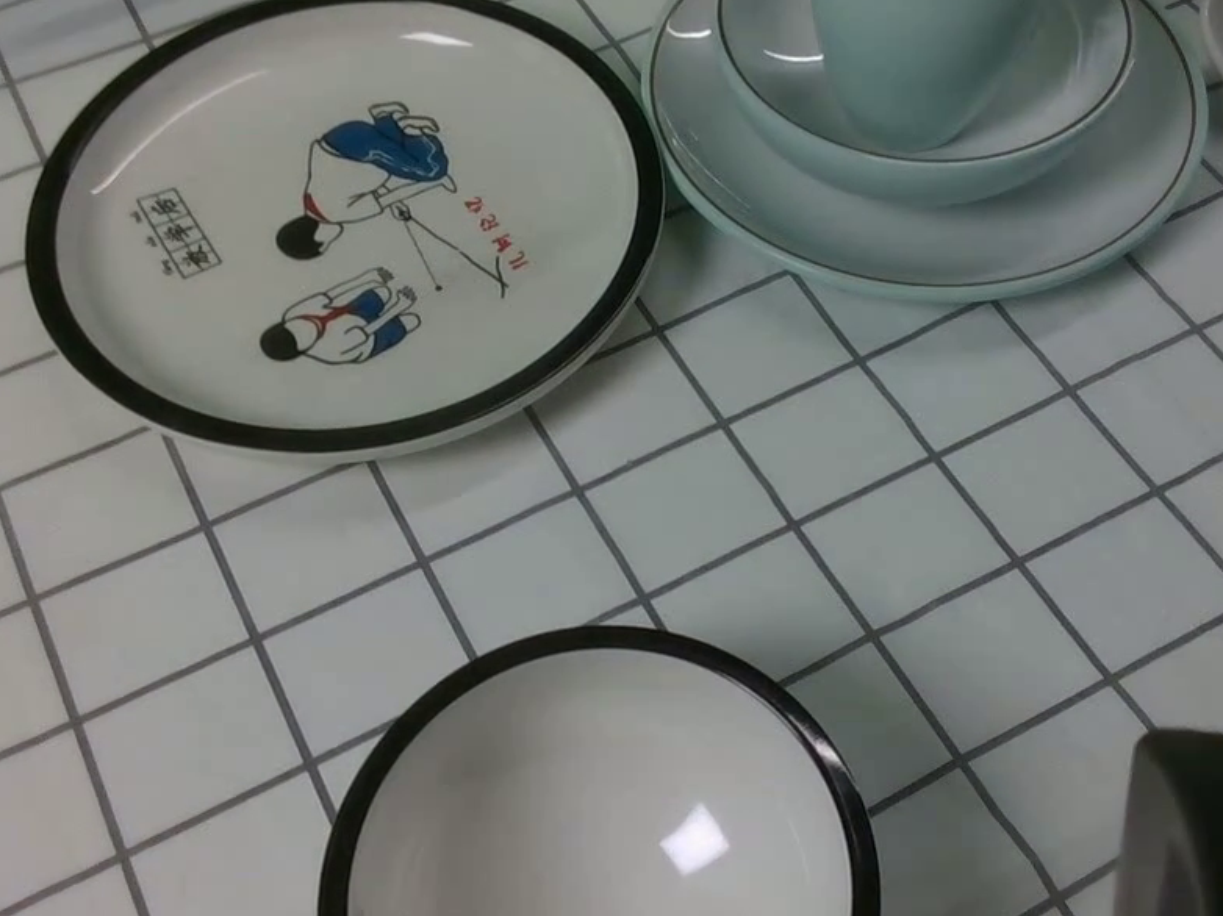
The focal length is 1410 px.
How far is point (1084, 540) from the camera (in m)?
0.396
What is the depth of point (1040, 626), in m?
0.382
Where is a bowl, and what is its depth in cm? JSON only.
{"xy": [599, 852], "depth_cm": 33.4}
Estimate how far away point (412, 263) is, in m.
0.438
